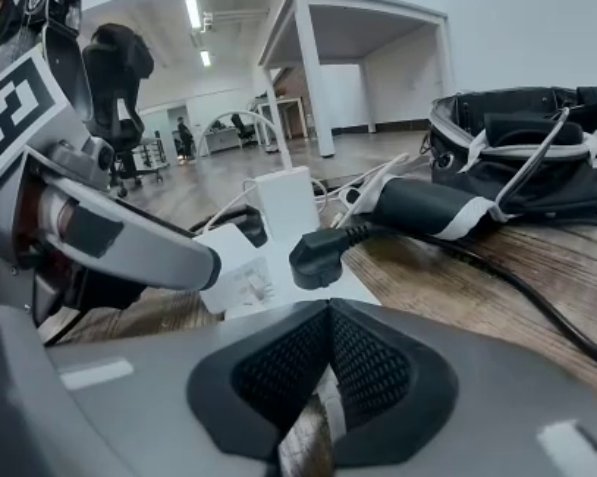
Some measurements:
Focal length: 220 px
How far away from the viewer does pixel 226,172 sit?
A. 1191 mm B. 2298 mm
A

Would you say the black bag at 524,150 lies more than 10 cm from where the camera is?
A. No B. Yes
B

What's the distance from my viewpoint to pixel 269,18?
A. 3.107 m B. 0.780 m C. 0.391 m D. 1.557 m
A

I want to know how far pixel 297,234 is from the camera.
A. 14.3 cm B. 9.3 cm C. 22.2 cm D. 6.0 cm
C

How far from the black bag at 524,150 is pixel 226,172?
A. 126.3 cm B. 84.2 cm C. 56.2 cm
A

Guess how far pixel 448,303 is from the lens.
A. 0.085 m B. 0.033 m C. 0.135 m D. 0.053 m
C

